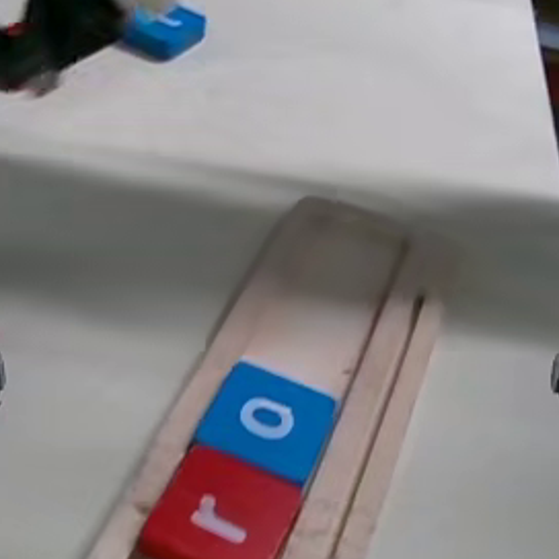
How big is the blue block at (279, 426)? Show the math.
Actual size ≈ 3.1 cm
Opposite edges: (216, 399), (324, 445)
Size in the image = √((324 - 216)² + (445 - 399)²) = 117 px
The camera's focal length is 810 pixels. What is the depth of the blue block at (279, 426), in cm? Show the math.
Distance from the camera = focal length × actual size / size in the image = 810 × 3.1 / 117 = 21.5 cm
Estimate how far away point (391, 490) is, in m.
0.213
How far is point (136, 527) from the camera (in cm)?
19.4
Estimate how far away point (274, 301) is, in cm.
25.4
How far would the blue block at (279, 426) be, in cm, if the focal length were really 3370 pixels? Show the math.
Distance from the camera = focal length × actual size / size in the image = 3370 × 3.1 / 117 = 89.3 cm
